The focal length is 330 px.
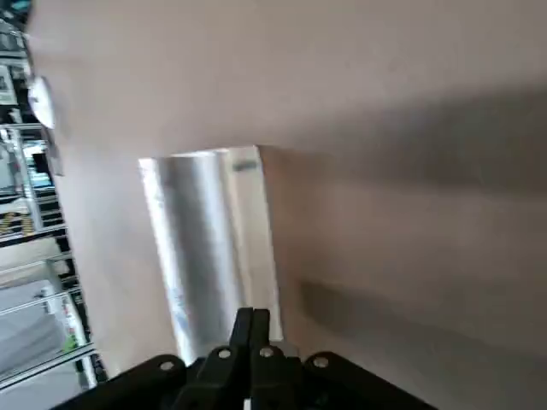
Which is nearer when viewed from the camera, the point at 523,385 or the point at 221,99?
the point at 523,385

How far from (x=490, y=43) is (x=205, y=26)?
0.17m

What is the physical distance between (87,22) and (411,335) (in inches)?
20.31

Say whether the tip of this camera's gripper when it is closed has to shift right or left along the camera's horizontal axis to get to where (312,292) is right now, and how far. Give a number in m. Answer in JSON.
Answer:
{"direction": "right", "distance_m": 0.030}

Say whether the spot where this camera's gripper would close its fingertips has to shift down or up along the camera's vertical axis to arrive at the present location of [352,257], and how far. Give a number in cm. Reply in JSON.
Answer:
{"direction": "up", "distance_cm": 3.0}

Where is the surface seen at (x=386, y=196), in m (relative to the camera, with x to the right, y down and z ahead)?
(0.046, -0.004, 0.135)

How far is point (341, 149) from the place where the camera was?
0.15 metres

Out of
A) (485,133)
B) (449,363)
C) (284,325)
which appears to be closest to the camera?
(485,133)

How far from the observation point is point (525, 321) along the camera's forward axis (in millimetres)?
105

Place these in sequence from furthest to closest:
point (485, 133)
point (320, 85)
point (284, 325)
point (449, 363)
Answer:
point (284, 325)
point (320, 85)
point (449, 363)
point (485, 133)

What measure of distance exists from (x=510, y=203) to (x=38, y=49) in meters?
1.08

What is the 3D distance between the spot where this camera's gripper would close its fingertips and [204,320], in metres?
0.04

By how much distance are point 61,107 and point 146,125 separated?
56.1cm

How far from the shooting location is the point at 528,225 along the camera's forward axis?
0.10 m

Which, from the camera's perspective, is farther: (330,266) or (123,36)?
(123,36)

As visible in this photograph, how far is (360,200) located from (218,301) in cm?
9.0

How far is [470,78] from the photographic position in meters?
0.10

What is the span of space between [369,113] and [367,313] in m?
0.09

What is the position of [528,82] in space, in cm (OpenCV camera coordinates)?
(7.1, -3.5, 9.2)

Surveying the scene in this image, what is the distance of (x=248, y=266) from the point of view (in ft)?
0.61

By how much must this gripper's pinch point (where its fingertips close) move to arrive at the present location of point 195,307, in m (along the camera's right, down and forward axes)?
(-0.033, -0.001, 0.019)

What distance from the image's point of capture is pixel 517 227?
10.1cm

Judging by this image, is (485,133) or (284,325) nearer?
(485,133)

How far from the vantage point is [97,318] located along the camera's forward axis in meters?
1.11

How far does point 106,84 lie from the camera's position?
0.42 metres

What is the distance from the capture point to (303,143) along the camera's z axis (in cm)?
16.6

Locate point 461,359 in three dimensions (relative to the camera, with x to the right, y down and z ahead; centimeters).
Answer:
(7.1, 5.8, 12.4)
